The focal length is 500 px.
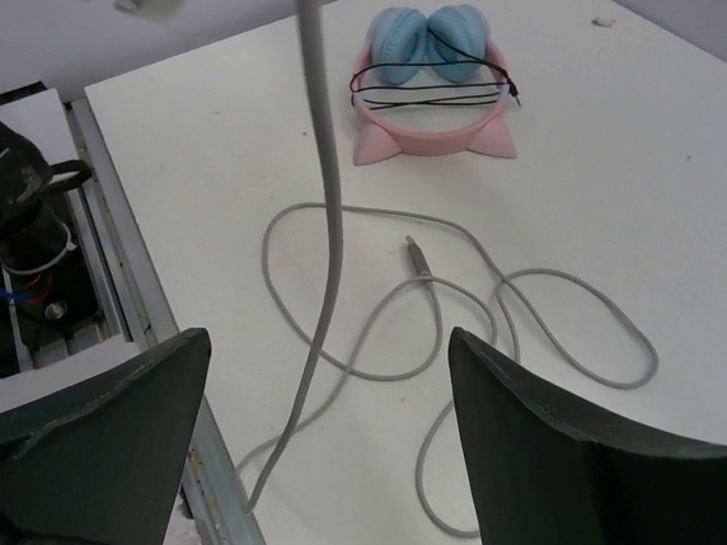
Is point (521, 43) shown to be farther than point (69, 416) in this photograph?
Yes

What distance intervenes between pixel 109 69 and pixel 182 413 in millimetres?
714

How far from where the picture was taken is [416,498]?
341 millimetres

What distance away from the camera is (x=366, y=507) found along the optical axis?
33.9 cm

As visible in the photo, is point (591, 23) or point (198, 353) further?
point (591, 23)

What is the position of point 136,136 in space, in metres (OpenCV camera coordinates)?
(-0.272, -0.163, 0.589)

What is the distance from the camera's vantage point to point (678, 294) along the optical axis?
1.409ft

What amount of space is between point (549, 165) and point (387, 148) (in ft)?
0.560

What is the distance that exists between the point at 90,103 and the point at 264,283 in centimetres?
39.2

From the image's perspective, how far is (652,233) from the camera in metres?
0.469

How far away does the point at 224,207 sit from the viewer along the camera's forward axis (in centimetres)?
51.4

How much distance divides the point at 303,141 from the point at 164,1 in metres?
0.303

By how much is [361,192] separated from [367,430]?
248 mm

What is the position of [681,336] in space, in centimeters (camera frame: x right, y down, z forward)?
(25.8, 5.2, 40.6)

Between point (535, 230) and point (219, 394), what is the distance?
1.056 ft

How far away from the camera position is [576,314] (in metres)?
0.422

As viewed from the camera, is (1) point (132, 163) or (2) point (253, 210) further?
(1) point (132, 163)

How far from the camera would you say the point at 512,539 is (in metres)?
0.092

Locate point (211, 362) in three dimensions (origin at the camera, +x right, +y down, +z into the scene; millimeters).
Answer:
(-127, 75, 410)

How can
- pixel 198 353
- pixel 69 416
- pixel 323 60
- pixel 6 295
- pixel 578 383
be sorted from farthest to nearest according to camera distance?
pixel 323 60 > pixel 6 295 > pixel 578 383 > pixel 198 353 > pixel 69 416

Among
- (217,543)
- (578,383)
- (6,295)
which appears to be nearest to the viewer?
(217,543)

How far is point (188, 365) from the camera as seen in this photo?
0.128 m

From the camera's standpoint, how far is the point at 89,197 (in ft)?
1.785
